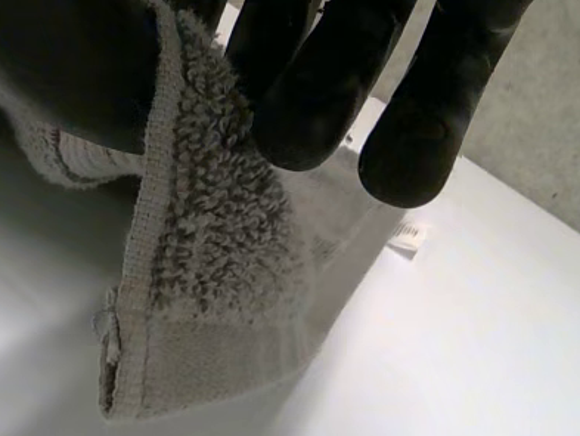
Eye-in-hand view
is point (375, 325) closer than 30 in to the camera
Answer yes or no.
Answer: yes
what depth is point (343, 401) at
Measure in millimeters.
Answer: The camera is 238 mm from point (343, 401).
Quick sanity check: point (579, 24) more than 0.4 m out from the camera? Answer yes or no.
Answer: yes
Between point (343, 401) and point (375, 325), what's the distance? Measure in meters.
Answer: 0.066 m or so.
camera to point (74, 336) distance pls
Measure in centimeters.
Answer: Roughly 18.8 cm from the viewpoint.
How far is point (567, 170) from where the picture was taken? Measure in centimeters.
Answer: About 63.2 cm from the camera.
